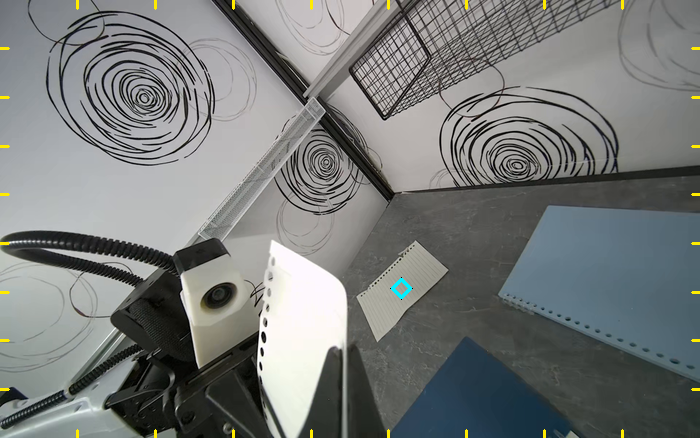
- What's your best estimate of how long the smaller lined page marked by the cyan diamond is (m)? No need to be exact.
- 0.21 m
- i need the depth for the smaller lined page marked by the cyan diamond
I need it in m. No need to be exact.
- 0.56 m
